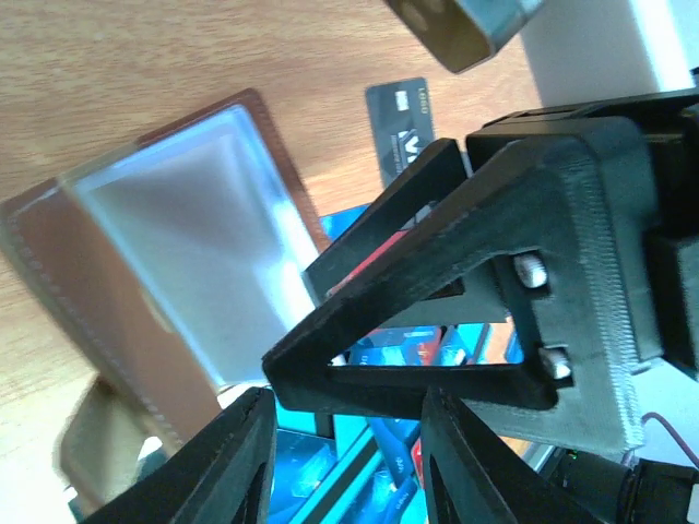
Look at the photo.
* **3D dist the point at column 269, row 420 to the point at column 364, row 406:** 0.022 meters
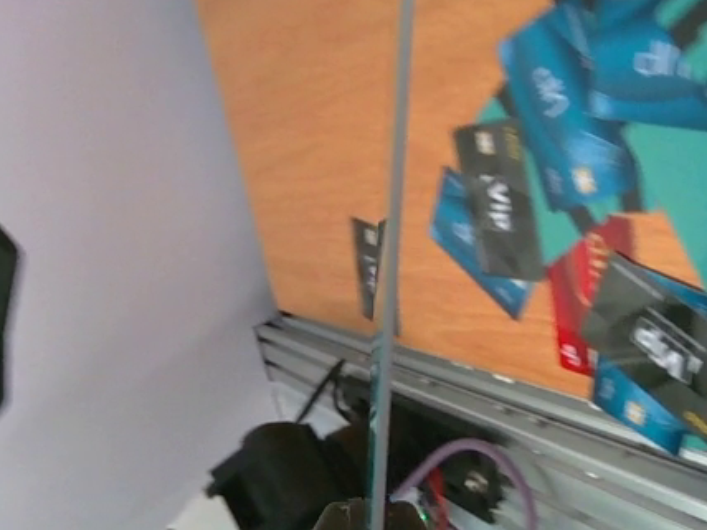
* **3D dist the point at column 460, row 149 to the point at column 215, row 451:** 0.543 meters
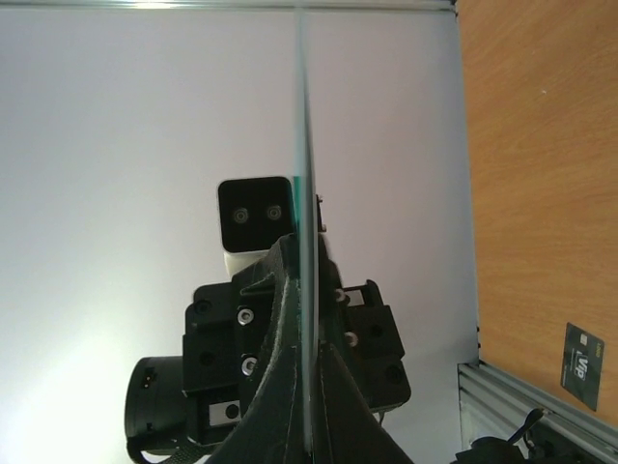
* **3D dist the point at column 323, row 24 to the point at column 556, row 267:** 0.607 meters
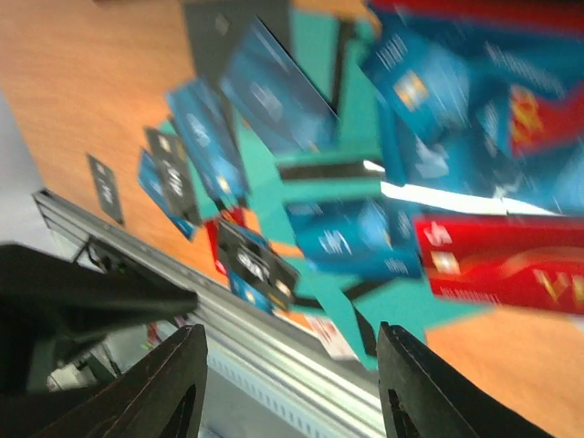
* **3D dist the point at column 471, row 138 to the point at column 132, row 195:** 0.344 meters
